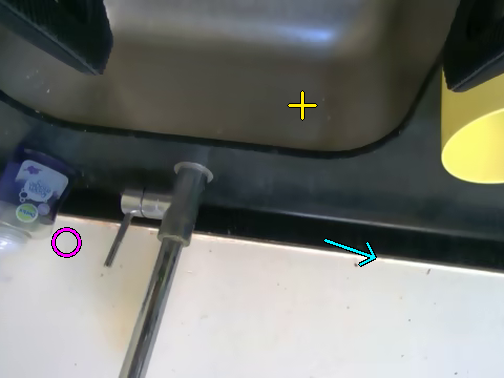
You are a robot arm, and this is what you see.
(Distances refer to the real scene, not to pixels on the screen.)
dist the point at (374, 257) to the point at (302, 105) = 22.4 cm
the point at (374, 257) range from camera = 45.0 cm
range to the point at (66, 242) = 49.3 cm
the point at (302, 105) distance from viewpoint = 38.9 cm
